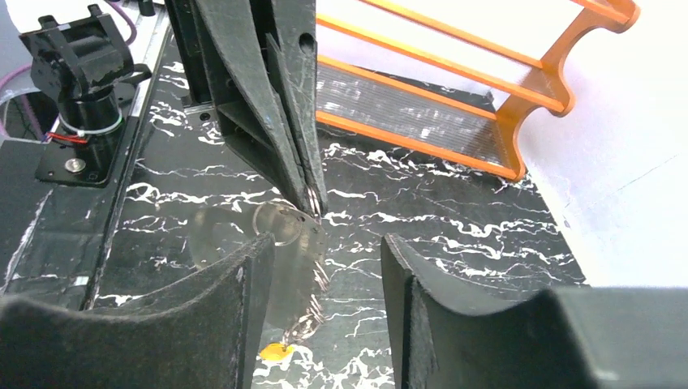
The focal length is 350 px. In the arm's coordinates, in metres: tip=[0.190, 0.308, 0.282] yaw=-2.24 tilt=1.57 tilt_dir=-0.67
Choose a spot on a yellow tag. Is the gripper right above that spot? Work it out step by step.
Yellow tag: pixel (276, 352)
Where the gripper would land: (247, 383)
Error right in the picture ≈ 0.022 m
Error up in the picture ≈ 0.029 m
Picture right, in the arm's axes = (cos(yaw), sin(yaw)) = (cos(-2.24), sin(-2.24)) = (-0.620, -0.784)
Picture up, in the arm's axes = (-sin(yaw), cos(yaw)) = (0.784, -0.620)
Move = error right × picture right + error up × picture up = 0.022 × (-0.620, -0.784) + 0.029 × (0.784, -0.620) = (0.009, -0.035) m
New position = tip + move = (0.190, 0.308) + (0.009, -0.035) = (0.199, 0.273) m
Distance to move = √(0.009² + (-0.035)²) = 0.036 m
Lined up (within 0.02 m)? 0.036 ≥ 0.02, so no
